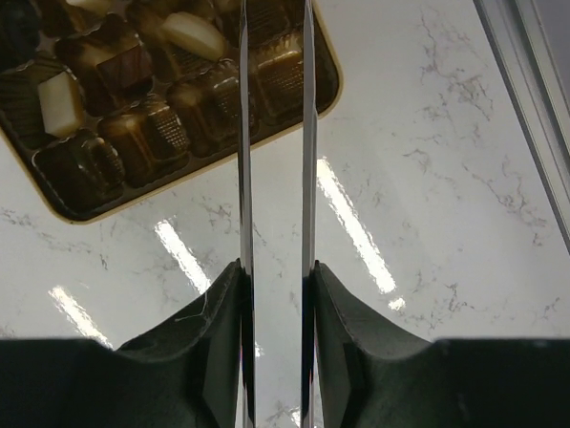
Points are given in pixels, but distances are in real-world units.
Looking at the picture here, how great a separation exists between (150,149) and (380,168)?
15.8 centimetres

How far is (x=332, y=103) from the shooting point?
19.8 cm

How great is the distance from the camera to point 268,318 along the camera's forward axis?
0.295 meters

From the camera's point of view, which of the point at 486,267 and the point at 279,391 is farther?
the point at 279,391

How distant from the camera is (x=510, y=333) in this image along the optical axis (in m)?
0.301

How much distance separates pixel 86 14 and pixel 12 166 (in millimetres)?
132

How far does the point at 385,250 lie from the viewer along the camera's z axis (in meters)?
0.281

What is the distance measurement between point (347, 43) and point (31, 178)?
0.206m

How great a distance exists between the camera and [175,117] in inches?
8.11

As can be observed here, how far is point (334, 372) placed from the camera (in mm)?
84

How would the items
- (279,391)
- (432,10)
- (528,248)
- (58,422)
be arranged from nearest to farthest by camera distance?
(58,422)
(432,10)
(528,248)
(279,391)

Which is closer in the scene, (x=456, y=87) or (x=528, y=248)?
(x=456, y=87)

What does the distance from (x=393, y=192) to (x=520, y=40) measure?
12.8 cm

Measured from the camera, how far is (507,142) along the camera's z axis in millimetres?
260

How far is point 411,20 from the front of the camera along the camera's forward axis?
239 mm

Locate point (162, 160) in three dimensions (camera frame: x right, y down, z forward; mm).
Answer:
(-82, -35, 249)

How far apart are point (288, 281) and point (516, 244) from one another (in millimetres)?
174

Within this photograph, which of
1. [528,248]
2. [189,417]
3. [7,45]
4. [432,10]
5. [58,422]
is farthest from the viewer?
[528,248]

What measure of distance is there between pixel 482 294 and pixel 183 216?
0.238m

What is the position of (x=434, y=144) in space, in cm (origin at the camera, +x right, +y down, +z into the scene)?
(10.4, -4.8, 26.0)

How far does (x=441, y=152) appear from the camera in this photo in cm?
26.2

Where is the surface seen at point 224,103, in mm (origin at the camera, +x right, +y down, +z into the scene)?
(-39, -71, 241)

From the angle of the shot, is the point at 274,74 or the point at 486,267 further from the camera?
the point at 486,267
